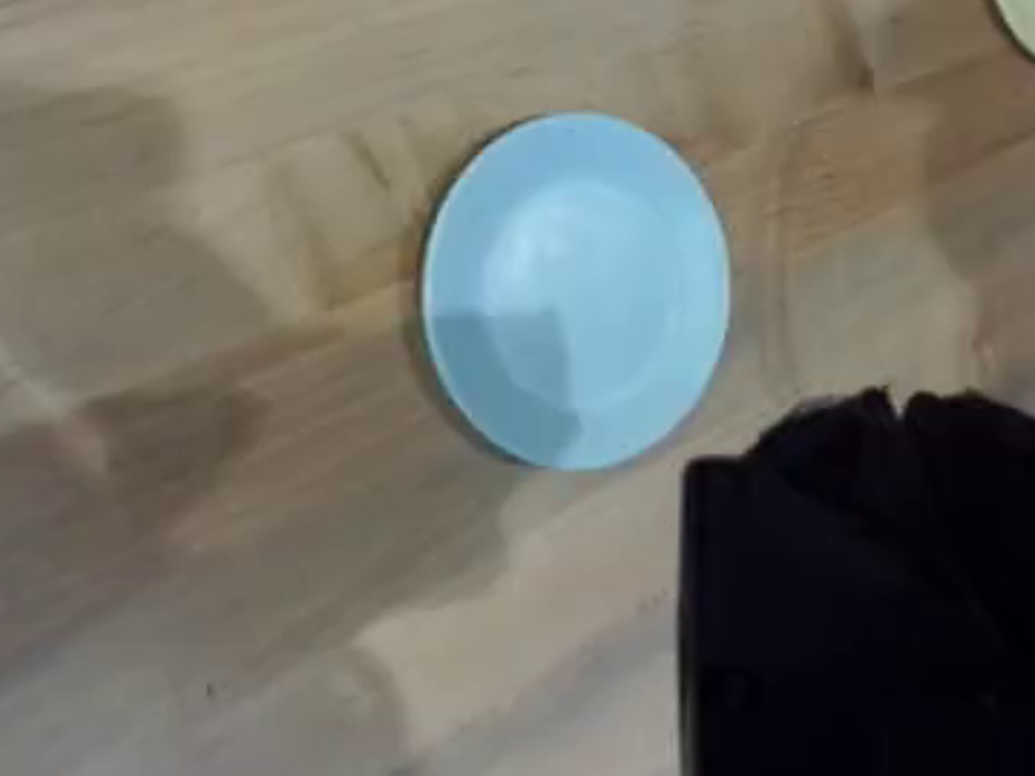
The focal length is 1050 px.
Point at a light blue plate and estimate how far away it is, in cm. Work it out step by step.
Position in the image: (573, 254)
Edges: (576, 113), (576, 467)
Size in the image = 467 − 113 = 354 px
Real size ≈ 11.4 cm
Distance from the camera = focal length × real size / size in the image = 1050 × 11.4 / 354 = 33.8 cm
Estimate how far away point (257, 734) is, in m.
0.29
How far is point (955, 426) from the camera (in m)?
0.18
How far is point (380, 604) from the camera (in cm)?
31.2
